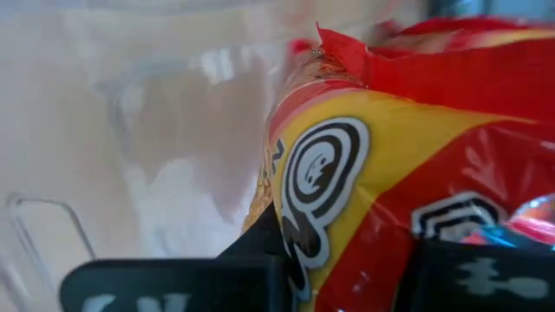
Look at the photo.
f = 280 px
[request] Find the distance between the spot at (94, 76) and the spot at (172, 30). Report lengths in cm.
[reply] around 5.0 centimetres
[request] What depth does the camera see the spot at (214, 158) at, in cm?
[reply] around 18.6 centimetres
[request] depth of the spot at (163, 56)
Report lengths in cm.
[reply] around 16.3 centimetres
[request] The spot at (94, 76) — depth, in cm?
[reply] around 15.4 centimetres
